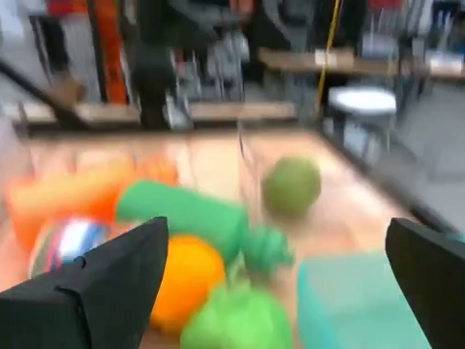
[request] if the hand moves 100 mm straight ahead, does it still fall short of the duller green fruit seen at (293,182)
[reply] yep
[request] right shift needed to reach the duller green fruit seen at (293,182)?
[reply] yep
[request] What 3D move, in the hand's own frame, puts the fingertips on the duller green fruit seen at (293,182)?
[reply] right: 46 mm, down: 85 mm, forward: 259 mm
